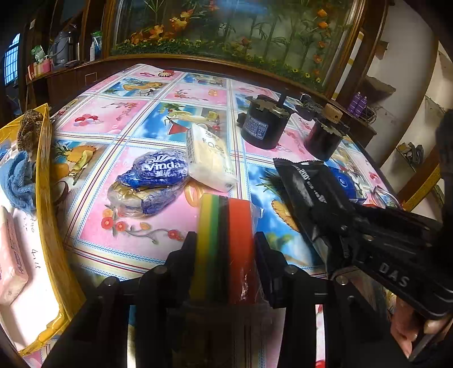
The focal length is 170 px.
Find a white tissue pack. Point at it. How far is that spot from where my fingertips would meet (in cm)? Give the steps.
Where the fingertips would meet: at (225, 235), depth ≈ 13.1 cm
White tissue pack: at (209, 162), depth ≈ 14.7 cm
Forward = object depth - fingertip depth = 14.7 - 13.1 = 1.6 cm
Right of the fingertips ≈ -1.3 cm
Down from the fingertips ≈ -5.8 cm
Straight-line distance = √(forward² + right² + down²) = √(1.6² + (-1.3)² + (-5.8)²) = 6.2 cm
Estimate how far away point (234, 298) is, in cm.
9.0
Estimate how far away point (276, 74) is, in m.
1.056
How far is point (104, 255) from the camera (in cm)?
10.2
